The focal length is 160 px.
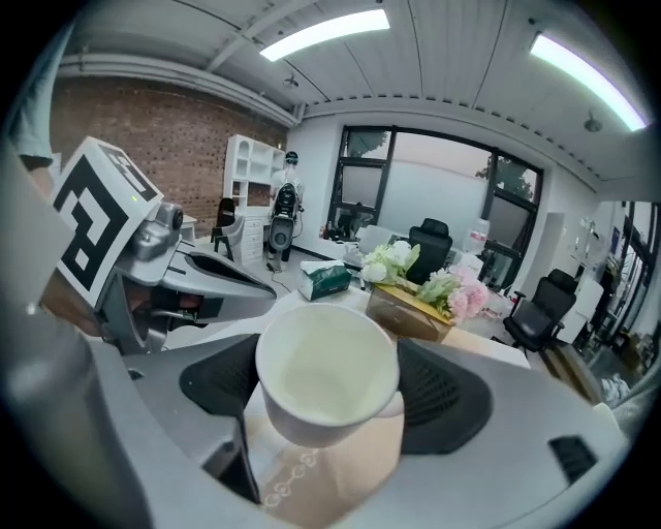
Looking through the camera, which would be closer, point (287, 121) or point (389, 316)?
point (389, 316)

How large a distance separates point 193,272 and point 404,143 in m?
3.112

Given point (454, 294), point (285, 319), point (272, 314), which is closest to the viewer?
point (285, 319)

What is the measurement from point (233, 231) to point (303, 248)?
159.8 centimetres

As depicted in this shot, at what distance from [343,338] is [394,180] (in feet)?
9.403

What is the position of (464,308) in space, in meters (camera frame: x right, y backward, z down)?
(0.273, -0.255, 0.093)

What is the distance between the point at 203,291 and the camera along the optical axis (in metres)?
0.086

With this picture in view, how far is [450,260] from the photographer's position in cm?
209.1

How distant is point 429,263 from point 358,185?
193.3cm

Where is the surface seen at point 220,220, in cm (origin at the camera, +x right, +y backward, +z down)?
(-159.2, -194.1, -61.3)

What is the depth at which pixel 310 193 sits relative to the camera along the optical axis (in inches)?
109.61

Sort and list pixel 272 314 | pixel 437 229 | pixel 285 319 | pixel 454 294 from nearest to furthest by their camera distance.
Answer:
pixel 285 319 → pixel 454 294 → pixel 272 314 → pixel 437 229

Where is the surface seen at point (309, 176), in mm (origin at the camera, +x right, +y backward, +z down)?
(-404, -2704, -1636)

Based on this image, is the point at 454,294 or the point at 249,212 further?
the point at 249,212

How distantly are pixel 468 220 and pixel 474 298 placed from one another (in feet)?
8.410

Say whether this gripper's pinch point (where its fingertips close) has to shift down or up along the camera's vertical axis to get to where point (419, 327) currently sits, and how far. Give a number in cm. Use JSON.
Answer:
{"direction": "down", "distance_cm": 9.2}

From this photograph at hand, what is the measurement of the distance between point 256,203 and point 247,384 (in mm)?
3106

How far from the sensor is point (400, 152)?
7.085ft

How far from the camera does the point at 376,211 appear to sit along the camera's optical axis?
2603 mm

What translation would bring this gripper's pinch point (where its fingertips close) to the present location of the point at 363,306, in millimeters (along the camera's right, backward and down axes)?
(104, -348, 77)

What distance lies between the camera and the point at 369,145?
2.377 metres

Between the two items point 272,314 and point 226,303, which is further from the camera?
point 272,314

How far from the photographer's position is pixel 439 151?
1.848 m

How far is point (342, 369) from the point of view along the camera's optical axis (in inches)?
3.36

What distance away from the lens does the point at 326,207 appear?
9.447ft

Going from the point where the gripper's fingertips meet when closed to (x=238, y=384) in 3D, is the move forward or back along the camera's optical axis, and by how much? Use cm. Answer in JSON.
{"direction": "back", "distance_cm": 4.9}

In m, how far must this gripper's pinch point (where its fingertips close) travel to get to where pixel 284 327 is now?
0.029
